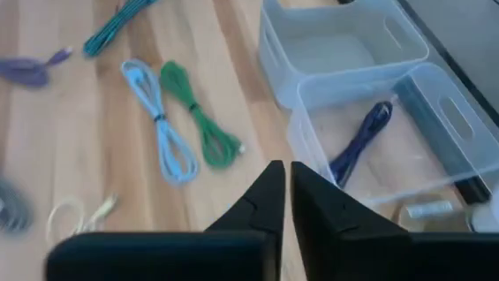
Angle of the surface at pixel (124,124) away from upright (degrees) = 90
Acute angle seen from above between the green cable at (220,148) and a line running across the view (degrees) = 53
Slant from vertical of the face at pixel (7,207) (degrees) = 60
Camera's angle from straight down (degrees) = 28
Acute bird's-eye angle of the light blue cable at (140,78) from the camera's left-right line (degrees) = 62
